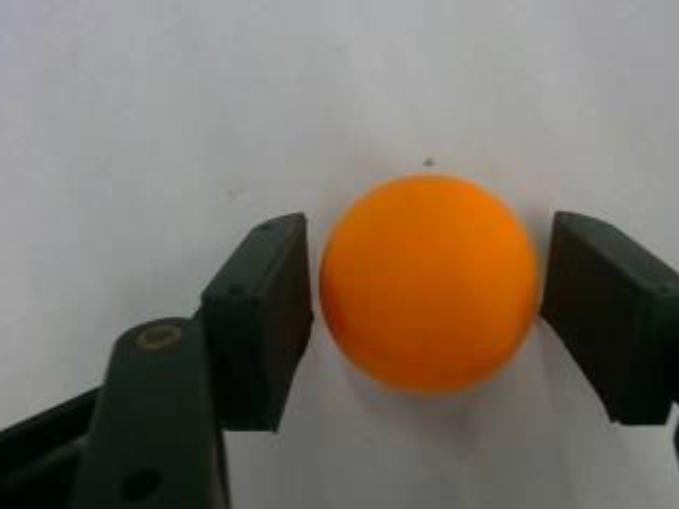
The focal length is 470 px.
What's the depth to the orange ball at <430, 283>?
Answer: 7.7 cm.
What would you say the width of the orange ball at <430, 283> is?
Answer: 3.8 cm.
